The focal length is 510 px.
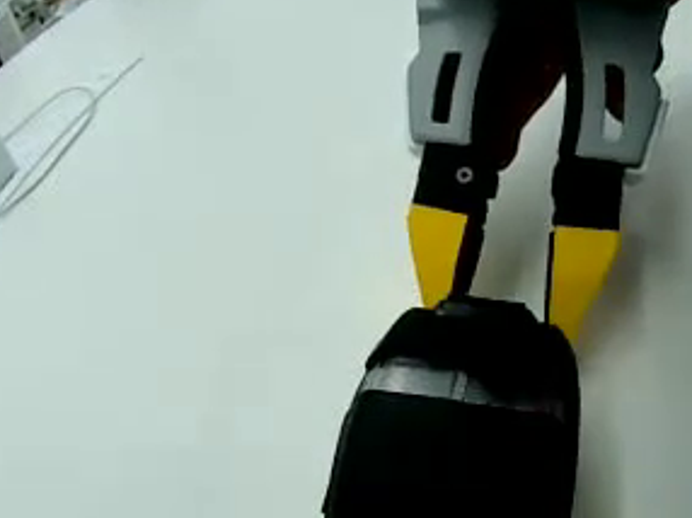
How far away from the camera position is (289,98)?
0.348m

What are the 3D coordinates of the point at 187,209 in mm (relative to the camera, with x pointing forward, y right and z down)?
(286, -92, -30)

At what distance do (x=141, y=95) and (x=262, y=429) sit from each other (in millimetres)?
363

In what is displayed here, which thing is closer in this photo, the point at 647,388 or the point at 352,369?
the point at 647,388

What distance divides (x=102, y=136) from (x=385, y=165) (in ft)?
0.876

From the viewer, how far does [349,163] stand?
27.8cm

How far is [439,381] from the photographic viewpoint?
0.252 feet

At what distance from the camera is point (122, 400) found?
208 mm

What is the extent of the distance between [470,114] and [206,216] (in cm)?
16.3

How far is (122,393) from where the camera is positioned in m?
0.210

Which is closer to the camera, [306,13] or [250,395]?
[250,395]

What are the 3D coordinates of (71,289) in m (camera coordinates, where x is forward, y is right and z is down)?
(0.269, -0.162, 0.011)

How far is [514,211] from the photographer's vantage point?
0.748 feet

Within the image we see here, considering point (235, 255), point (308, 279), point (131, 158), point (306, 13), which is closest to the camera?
point (308, 279)

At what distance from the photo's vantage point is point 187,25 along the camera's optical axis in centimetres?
55.4

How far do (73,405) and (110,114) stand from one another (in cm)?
30.0

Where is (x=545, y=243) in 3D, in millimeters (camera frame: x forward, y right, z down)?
(212, 86, -8)

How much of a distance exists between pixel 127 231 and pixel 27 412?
0.389ft

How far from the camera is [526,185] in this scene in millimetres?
239

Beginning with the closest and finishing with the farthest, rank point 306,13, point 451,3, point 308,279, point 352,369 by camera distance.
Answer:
point 451,3
point 352,369
point 308,279
point 306,13

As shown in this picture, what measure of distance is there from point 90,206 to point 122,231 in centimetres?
5.5

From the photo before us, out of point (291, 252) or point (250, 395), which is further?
point (291, 252)

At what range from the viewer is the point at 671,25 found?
13.81 inches
